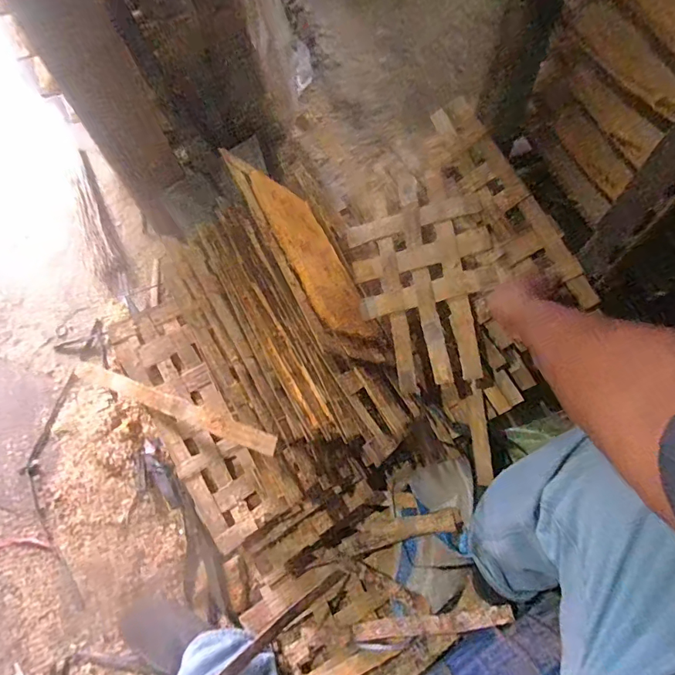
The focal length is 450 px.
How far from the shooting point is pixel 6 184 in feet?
3.905

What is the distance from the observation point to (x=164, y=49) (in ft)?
2.456

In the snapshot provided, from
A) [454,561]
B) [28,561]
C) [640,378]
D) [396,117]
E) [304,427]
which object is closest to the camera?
[640,378]

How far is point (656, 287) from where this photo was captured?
70.4cm

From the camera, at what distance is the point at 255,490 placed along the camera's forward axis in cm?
74.3

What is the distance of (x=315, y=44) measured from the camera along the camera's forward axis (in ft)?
3.985

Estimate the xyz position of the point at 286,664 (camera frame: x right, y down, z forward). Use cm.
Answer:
(-8.8, 55.8, 77.0)

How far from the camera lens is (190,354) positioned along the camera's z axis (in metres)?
0.821

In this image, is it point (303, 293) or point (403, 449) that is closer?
point (303, 293)

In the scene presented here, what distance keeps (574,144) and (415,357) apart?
444 mm

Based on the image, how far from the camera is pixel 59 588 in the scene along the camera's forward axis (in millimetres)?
863

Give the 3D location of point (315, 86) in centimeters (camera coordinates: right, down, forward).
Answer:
(-5.9, -67.1, 120.5)

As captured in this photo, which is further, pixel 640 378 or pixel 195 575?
pixel 195 575

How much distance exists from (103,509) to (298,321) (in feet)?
1.921

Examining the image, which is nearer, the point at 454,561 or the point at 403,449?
the point at 454,561

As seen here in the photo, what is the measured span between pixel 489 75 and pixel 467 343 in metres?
0.501

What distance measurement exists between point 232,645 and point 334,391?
1.455 ft

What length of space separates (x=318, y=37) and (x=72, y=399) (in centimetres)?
108.7

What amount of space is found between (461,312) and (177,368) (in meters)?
0.506

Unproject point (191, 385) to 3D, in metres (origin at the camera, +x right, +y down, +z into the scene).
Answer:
(-0.257, 0.085, 0.798)

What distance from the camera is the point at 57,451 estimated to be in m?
0.938

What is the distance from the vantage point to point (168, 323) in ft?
2.741

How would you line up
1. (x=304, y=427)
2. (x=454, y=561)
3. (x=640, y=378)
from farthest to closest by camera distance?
(x=454, y=561), (x=304, y=427), (x=640, y=378)
